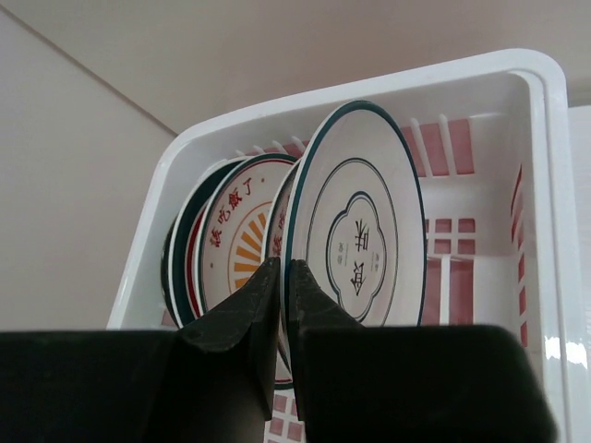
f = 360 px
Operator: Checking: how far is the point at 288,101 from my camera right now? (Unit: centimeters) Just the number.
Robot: 28.7
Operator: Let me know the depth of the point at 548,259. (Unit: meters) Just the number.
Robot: 0.168
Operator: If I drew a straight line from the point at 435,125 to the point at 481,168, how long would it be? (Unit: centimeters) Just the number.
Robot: 6.8
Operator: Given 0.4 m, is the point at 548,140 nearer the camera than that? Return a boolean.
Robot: True
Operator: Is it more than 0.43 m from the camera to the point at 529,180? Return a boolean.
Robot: False
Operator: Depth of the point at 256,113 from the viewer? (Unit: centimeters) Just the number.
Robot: 29.8
